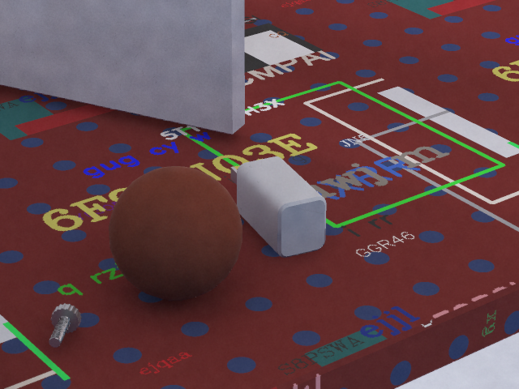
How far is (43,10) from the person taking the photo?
807 mm

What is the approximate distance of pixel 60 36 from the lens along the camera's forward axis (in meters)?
0.810

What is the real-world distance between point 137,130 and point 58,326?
204 mm

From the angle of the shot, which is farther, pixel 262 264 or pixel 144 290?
pixel 262 264

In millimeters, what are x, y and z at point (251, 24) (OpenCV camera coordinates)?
(-5, -105, 939)

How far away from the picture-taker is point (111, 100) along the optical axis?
0.812 metres

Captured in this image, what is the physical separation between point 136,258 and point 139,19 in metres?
0.196

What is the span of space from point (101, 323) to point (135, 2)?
20.8 centimetres

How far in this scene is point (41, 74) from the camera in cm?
82.6

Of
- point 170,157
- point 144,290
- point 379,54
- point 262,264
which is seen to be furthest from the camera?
point 379,54

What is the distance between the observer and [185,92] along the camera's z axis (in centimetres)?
78.9

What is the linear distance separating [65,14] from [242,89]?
10.3 cm

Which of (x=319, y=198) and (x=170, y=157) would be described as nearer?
(x=319, y=198)

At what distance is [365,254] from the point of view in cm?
68.8

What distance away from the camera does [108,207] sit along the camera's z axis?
0.727m

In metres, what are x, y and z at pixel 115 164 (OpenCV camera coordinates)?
(-0.073, -0.015, 0.769)

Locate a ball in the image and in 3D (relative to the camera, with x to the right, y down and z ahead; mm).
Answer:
(175,232), at (-34, 16, 619)

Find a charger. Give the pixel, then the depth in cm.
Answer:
(280, 206), 67.2 cm

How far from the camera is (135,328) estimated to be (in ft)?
2.078
